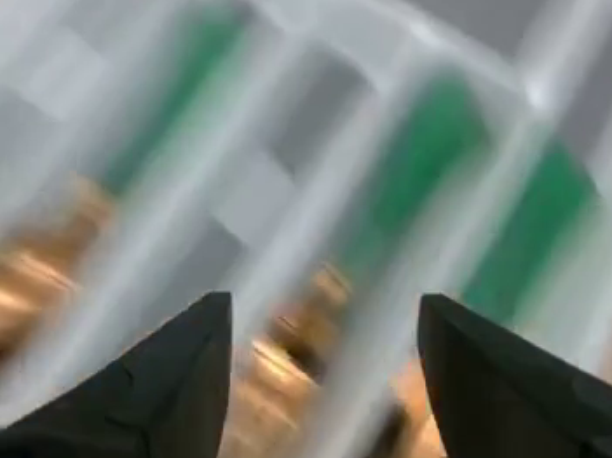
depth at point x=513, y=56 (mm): 292
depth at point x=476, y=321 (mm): 94
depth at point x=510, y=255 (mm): 251
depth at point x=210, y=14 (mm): 275
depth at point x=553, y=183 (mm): 263
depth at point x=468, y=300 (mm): 240
